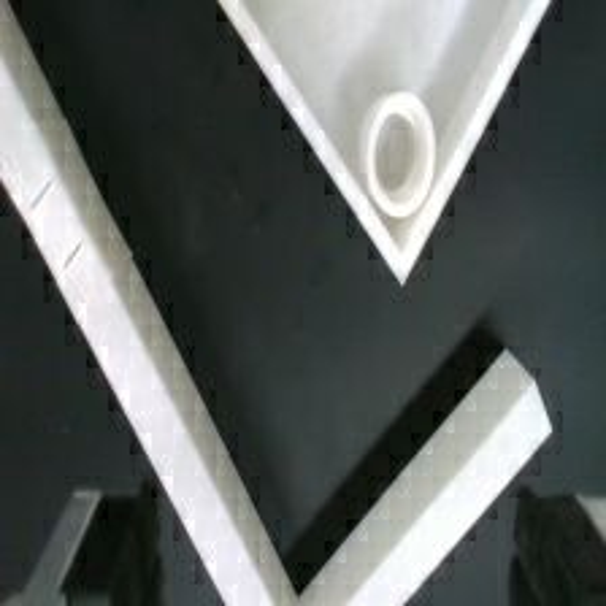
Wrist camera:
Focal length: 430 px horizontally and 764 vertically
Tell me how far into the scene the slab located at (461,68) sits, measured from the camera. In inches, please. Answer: 8.8
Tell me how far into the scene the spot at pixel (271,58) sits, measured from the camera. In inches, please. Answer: 7.5
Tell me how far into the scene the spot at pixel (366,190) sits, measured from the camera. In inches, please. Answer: 8.4
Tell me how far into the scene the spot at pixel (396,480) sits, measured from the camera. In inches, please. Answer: 9.7
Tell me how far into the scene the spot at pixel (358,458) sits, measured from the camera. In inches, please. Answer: 9.9
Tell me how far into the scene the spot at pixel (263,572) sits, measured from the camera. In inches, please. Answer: 9.2
